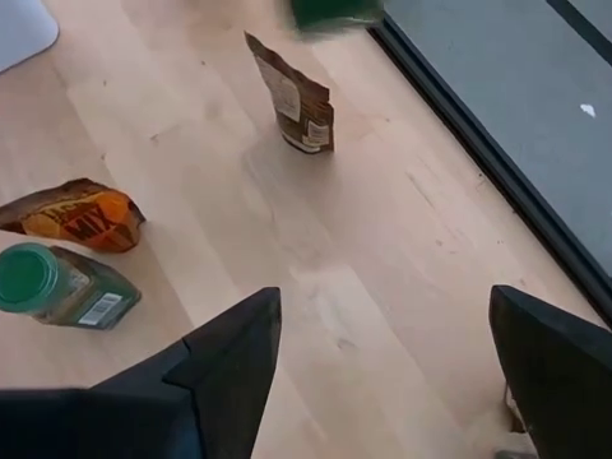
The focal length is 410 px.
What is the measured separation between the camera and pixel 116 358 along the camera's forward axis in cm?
35.9

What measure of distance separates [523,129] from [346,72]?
1.12 metres

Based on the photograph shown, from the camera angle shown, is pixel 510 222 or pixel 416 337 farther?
pixel 510 222

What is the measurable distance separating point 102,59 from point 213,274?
0.875 ft

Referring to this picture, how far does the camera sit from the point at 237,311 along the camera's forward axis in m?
0.09

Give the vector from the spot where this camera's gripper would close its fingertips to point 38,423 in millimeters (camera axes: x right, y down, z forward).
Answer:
(-44, -2, -69)

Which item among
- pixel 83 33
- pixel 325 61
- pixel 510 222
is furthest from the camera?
pixel 83 33

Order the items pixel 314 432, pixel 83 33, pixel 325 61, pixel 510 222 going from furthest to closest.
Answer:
1. pixel 83 33
2. pixel 325 61
3. pixel 510 222
4. pixel 314 432

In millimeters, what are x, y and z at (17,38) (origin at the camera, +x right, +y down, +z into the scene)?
(-282, -187, 432)

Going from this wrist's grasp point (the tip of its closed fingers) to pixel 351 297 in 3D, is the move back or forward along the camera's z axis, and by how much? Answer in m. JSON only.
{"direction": "forward", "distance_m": 0.251}

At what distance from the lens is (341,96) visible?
16.49 inches

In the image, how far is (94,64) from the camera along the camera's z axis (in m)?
0.45

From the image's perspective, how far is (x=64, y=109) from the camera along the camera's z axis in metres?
0.44

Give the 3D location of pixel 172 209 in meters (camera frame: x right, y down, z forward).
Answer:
(-0.122, -0.018, 0.396)

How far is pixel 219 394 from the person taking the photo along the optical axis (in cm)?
6.9

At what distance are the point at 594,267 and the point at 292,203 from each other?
0.891 ft

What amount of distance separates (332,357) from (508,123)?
125.6 cm

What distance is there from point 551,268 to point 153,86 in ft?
1.40

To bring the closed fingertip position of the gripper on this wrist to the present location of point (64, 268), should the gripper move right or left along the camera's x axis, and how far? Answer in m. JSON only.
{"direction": "left", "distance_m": 0.176}

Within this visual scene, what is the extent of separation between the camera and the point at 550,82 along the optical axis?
4.420 ft

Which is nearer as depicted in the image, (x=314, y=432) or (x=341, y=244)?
(x=314, y=432)

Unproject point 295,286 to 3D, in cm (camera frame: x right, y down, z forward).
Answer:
(-0.9, 5.0, 36.6)

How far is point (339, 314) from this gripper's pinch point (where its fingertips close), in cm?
25.4

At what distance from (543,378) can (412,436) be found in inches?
11.15

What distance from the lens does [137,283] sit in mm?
378

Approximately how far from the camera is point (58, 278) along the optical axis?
0.28 meters
